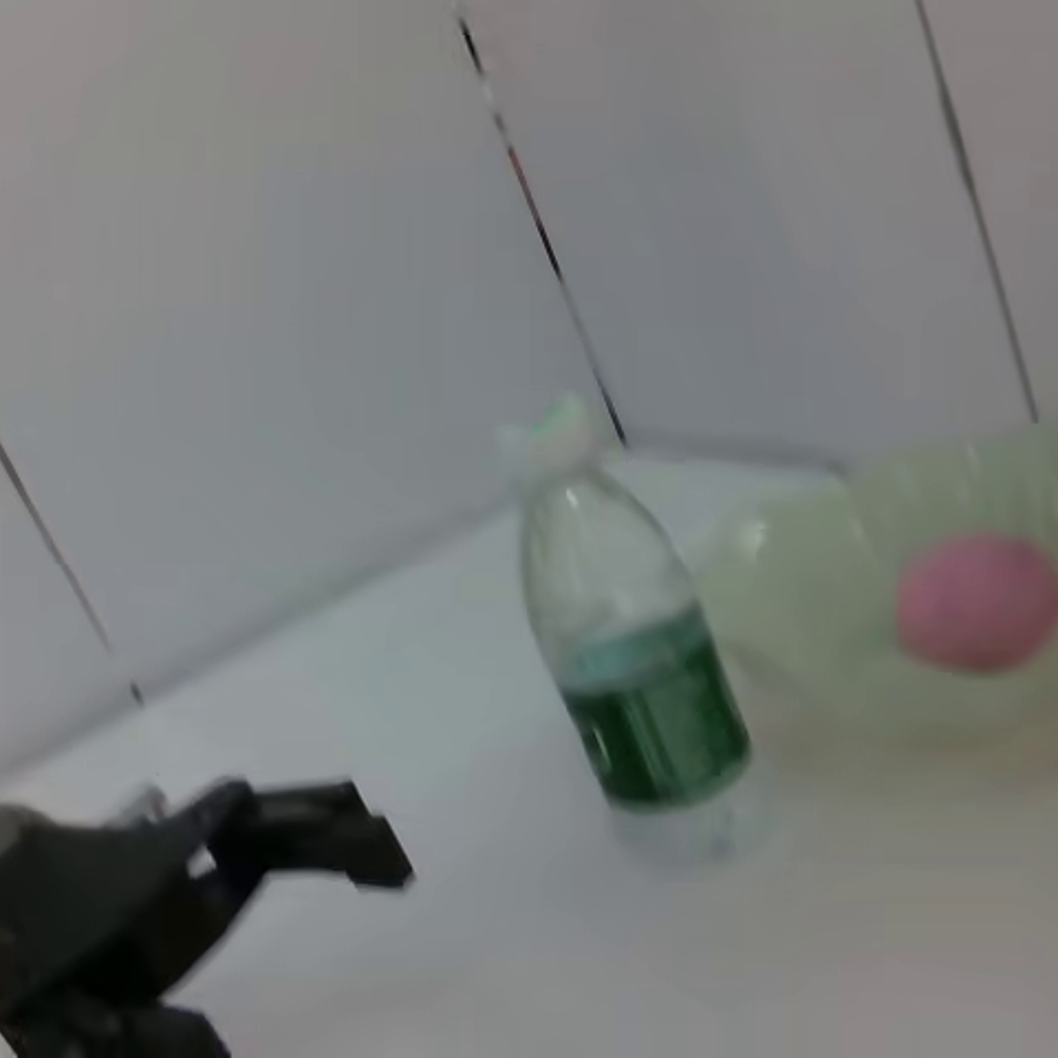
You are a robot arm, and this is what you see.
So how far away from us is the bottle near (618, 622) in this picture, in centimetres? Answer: The bottle near (618, 622) sits about 45.8 cm away.
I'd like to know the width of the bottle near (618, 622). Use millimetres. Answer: Probably around 58 mm.
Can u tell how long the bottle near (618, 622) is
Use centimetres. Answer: I'd guess 17.3 cm.
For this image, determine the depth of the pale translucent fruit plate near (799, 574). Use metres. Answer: The pale translucent fruit plate near (799, 574) sits about 0.620 m away.
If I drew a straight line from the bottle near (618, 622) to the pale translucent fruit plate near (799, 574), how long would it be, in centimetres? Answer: About 19.0 cm.
